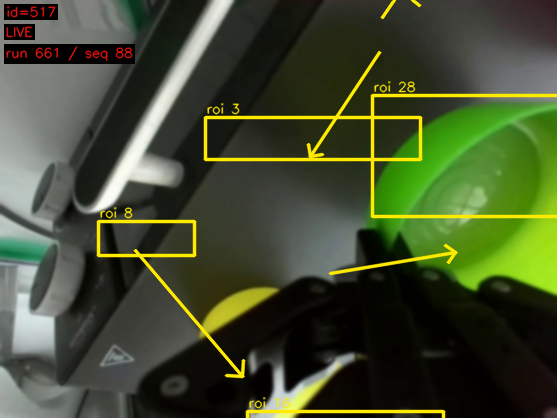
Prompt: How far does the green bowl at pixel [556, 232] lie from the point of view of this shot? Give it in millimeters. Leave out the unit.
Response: 202

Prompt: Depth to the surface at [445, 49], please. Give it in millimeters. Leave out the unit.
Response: 180

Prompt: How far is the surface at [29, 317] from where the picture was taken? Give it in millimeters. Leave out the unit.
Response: 450

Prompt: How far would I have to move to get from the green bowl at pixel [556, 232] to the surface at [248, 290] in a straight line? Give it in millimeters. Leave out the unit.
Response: 157

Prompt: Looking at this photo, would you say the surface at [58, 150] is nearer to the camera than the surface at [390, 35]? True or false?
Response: False.

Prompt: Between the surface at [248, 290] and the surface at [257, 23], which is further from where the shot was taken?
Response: surface at [248, 290]

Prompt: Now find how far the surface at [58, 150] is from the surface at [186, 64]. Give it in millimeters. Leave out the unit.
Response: 270

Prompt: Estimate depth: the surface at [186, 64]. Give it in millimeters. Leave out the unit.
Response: 150

